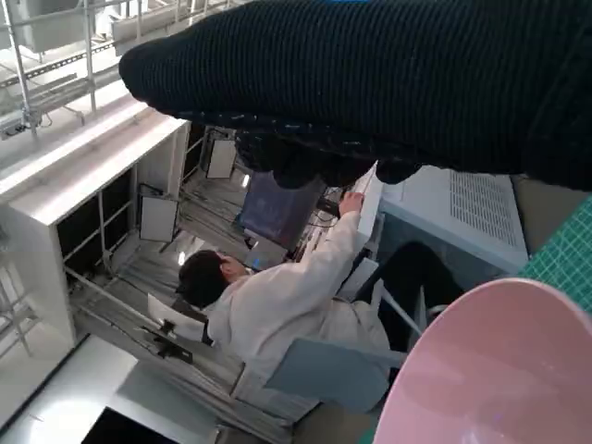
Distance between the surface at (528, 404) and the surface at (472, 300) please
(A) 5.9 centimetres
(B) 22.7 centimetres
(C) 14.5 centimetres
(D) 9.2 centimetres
(A) 5.9 centimetres

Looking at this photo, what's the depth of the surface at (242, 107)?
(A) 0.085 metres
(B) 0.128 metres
(A) 0.085 metres

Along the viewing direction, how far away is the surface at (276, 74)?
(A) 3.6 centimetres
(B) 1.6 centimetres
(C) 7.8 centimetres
(C) 7.8 centimetres

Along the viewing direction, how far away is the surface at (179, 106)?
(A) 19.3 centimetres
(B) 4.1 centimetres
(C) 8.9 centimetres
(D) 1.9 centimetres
(C) 8.9 centimetres

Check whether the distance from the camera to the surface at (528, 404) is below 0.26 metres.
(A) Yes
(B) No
(A) Yes

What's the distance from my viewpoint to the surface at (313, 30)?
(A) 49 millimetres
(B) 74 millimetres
(B) 74 millimetres

